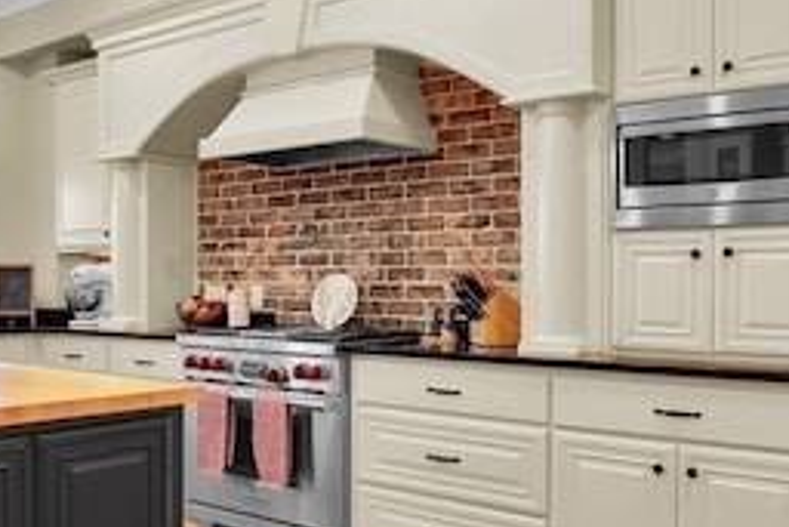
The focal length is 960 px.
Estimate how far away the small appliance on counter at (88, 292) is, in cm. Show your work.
Edge pixels: (89, 262), (89, 322)
Physical size ≈ 36.1 cm
Size in pixels = 322 - 262 = 60 px
Distance = focal length * physical size / size in pixels = 960 * 36.1 / 60 = 577.6 cm
